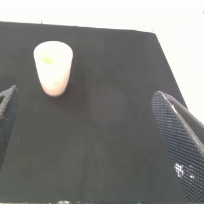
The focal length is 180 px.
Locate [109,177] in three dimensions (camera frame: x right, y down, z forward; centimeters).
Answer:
(1.2, 13.9, 34.1)

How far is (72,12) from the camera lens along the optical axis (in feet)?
2.10

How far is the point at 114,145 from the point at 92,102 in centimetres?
11.4

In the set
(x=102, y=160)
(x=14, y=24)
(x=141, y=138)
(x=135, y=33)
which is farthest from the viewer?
(x=135, y=33)

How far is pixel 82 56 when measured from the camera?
21.41 inches

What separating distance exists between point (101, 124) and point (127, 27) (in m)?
0.44

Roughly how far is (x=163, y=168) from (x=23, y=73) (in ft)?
1.28

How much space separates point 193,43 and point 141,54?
199mm

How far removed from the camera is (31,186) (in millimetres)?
300

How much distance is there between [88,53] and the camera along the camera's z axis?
1.825 feet

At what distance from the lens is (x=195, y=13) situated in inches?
28.94

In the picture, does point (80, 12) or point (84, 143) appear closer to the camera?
point (84, 143)

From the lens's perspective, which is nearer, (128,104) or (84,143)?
(84,143)

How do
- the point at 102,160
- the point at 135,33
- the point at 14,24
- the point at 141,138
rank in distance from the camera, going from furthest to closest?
the point at 135,33 > the point at 14,24 > the point at 141,138 > the point at 102,160

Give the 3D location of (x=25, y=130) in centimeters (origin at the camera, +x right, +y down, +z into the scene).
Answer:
(-15.8, 5.8, 36.2)

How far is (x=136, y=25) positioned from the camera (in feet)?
2.28

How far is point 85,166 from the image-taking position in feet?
1.13

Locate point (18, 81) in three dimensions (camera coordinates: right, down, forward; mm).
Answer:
(-211, -53, 438)

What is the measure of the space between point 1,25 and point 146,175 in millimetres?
609

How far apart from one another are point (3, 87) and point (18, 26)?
27.7 centimetres

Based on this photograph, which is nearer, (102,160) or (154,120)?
(102,160)

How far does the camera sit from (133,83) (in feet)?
1.68

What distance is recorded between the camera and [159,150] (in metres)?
0.40
